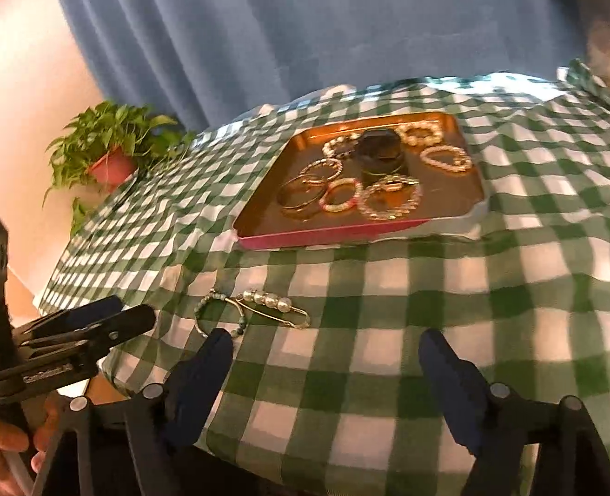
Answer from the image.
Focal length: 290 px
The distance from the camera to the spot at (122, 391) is 21 cm.
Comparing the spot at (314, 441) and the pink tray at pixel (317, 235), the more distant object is the pink tray at pixel (317, 235).
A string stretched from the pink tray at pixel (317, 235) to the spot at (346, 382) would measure 13 cm.
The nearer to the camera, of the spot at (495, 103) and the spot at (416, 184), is the spot at (416, 184).
